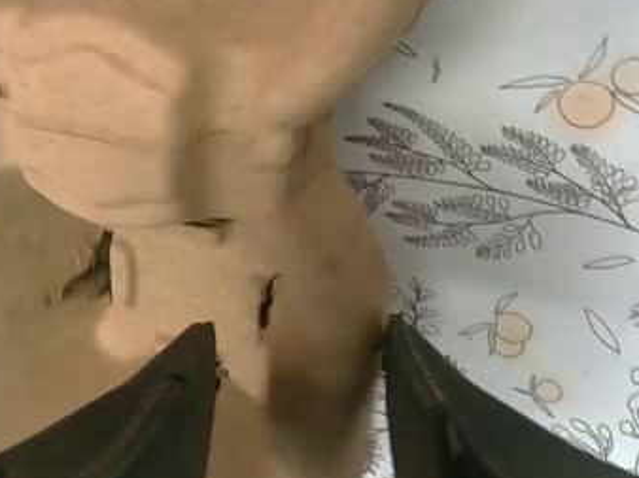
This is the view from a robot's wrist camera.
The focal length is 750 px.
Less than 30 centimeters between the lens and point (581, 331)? Yes
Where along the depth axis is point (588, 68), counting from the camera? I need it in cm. It's roughly 16.1 centimeters from the lens.
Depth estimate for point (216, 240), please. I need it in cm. Depth: 14.0 centimeters.
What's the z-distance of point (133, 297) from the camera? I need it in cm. 17.0 centimeters or so.
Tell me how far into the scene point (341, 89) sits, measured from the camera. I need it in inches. Point (341, 89) sits about 4.5 inches away.
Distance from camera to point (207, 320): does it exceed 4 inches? Yes
